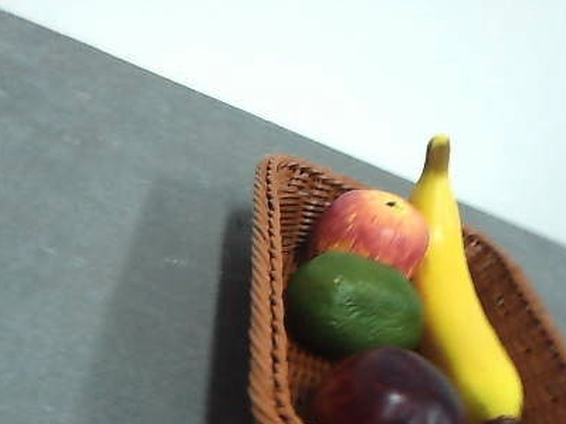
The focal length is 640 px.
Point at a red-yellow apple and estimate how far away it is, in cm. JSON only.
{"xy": [370, 227], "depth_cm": 38.0}
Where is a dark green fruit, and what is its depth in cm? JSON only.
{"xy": [353, 301], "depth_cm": 33.1}
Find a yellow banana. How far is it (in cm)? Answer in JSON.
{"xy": [460, 311], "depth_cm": 37.8}
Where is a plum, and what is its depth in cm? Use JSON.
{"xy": [387, 411], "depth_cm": 26.4}
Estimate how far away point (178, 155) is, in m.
0.54
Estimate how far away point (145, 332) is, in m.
0.33
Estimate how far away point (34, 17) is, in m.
0.66
